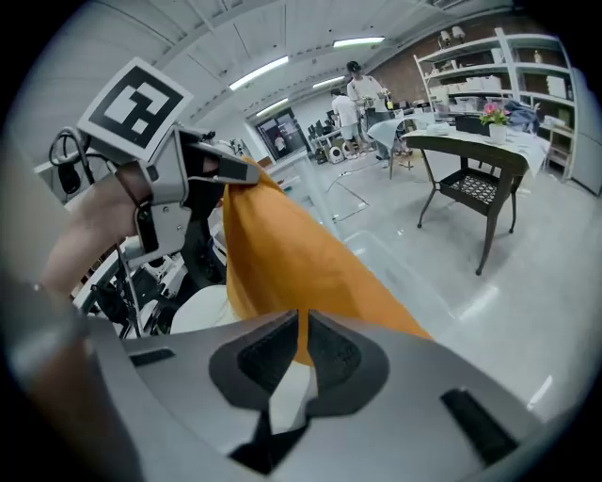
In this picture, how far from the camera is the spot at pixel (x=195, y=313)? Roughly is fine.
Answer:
25 inches.
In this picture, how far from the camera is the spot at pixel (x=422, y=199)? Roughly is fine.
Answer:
44 inches.
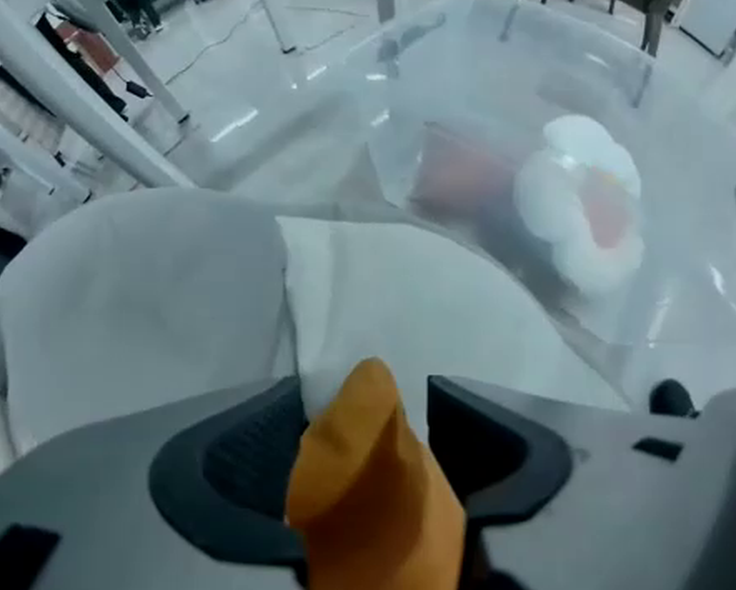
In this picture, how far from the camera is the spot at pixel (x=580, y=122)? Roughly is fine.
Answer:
11 inches.
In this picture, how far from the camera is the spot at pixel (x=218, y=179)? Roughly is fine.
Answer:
23 inches.
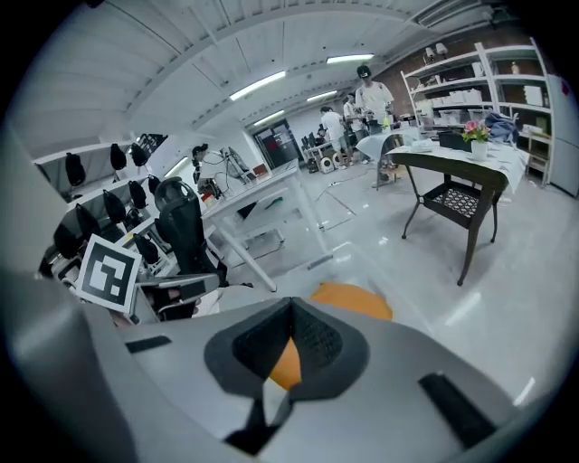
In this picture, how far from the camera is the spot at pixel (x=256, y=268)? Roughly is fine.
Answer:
38 inches.
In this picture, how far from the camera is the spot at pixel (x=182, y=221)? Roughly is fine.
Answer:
26 inches.
